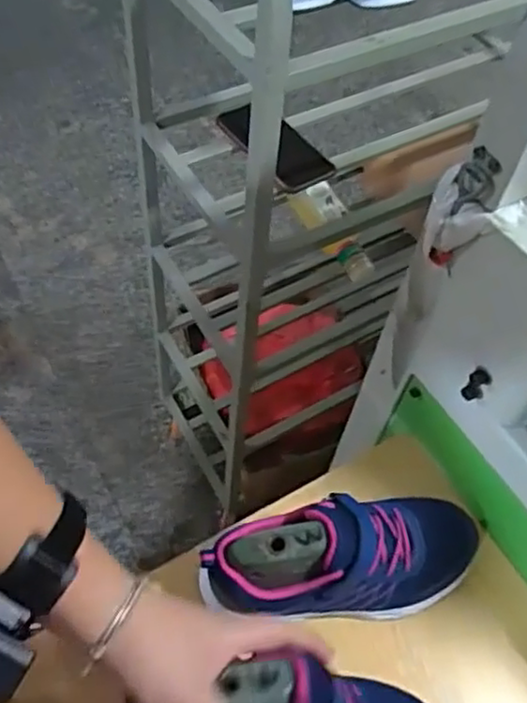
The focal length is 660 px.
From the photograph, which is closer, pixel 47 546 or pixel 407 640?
pixel 47 546

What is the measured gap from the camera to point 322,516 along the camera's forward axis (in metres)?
0.55

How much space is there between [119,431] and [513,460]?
3.612 ft

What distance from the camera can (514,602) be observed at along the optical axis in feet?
2.16

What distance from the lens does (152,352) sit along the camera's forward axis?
5.364ft

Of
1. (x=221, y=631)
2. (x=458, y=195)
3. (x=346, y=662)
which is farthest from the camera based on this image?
(x=346, y=662)

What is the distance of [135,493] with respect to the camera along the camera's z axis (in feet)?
4.77

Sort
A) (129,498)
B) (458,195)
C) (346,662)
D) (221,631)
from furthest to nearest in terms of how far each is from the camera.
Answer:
(129,498)
(346,662)
(458,195)
(221,631)

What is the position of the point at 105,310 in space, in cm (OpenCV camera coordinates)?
(-41.7, -11.2, 170.8)

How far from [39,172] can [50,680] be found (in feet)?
5.55

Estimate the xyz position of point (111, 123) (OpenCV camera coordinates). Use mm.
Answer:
(-529, -791, 2173)

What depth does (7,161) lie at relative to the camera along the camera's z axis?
1972 mm

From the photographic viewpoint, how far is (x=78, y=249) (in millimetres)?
1812

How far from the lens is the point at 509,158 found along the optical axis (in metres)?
0.45

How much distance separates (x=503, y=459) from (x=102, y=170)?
165.6 centimetres

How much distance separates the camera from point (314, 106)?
0.85 m

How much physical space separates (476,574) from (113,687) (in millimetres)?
340

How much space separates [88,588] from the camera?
410 mm

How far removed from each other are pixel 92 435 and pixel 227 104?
3.042ft

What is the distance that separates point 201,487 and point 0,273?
32.28 inches

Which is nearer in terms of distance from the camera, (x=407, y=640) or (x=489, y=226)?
(x=489, y=226)

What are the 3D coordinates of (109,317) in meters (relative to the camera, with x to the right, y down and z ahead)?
(-0.403, -0.094, 1.694)

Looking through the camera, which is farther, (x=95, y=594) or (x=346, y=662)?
(x=346, y=662)
